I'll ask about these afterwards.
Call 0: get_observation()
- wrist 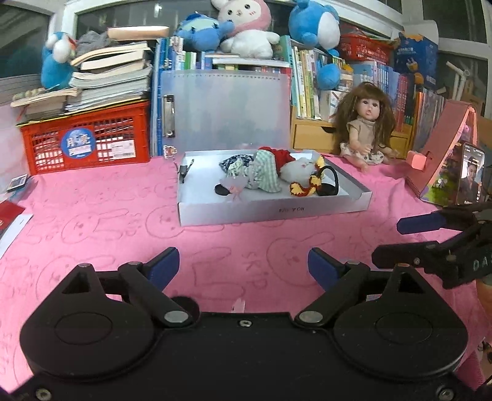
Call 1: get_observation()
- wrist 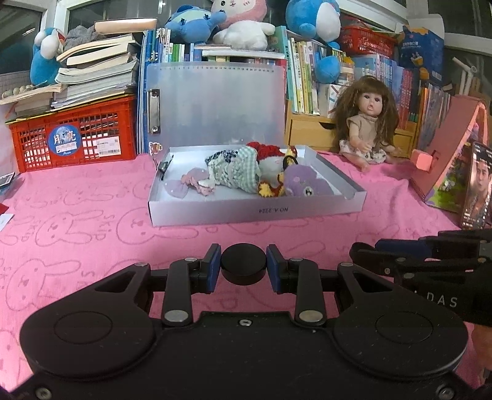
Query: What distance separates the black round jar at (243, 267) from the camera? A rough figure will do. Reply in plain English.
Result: Its depth is about 0.13 meters.
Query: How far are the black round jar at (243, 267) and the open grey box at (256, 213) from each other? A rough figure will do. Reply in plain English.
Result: roughly 0.15 meters
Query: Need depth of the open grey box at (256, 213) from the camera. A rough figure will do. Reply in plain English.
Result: I'd say 0.27 meters.
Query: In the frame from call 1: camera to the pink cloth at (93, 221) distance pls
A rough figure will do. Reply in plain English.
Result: I'd say 0.25 meters.
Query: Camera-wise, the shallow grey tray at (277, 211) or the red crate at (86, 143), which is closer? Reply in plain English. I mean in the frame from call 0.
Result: The shallow grey tray sits closer.
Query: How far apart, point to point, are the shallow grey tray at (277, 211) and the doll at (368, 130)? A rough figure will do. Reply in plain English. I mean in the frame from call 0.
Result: Somewhere around 0.42 meters.
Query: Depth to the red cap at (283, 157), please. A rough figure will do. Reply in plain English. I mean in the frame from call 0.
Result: Close to 0.43 meters.
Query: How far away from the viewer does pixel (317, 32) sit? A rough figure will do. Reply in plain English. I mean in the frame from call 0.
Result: About 0.51 meters.
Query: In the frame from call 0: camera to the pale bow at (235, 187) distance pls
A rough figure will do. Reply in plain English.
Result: That's 0.35 meters.
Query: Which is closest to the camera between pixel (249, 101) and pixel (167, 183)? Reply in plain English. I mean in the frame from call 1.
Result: That's pixel (167, 183).
